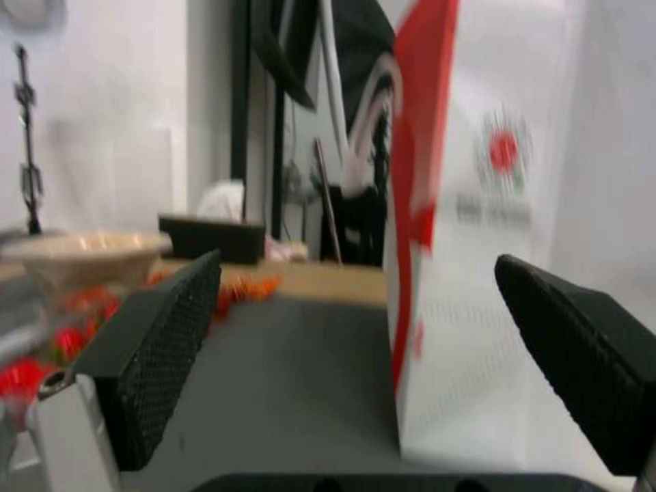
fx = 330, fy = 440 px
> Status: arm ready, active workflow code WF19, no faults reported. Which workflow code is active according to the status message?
WF19
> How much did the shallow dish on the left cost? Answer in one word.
Unknown
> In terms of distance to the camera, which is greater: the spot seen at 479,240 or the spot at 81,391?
the spot seen at 479,240
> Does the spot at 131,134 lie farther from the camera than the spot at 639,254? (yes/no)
yes
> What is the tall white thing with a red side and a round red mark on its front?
It looks like a tall carton or paper package standing upright.
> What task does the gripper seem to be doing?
It seems to be reaching toward items on a table with its jaws open, perhaps to grasp something.
